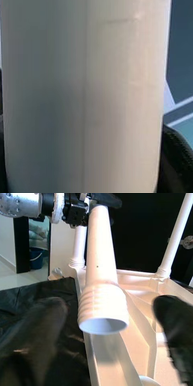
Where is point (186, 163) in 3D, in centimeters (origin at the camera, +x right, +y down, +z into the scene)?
(1.8, 1.4, 6.9)

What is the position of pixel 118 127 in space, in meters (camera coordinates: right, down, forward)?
(0.004, 0.006, 0.058)

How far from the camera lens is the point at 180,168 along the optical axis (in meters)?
0.067

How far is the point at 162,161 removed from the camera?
0.230 feet

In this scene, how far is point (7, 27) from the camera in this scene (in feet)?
0.197

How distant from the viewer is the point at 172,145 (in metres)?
0.074

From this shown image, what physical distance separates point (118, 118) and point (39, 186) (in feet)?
0.064

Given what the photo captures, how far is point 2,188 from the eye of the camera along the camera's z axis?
60mm

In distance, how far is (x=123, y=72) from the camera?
0.059 metres

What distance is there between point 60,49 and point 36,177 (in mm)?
24

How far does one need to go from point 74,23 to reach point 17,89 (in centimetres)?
1.6

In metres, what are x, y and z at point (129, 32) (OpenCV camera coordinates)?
(0.006, -0.011, 0.059)

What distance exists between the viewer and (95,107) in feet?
0.186

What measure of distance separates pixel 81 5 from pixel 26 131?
0.025 m

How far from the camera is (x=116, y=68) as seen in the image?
0.058m

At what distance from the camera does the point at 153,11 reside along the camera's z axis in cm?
6.1
